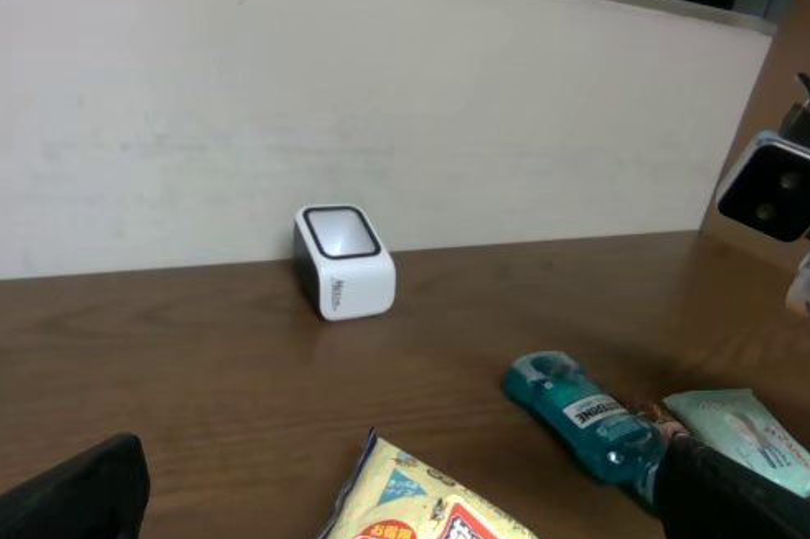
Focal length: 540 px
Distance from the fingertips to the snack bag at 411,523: 22.3 centimetres.
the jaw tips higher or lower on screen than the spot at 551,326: Lower.
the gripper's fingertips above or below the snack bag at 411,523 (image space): Above.
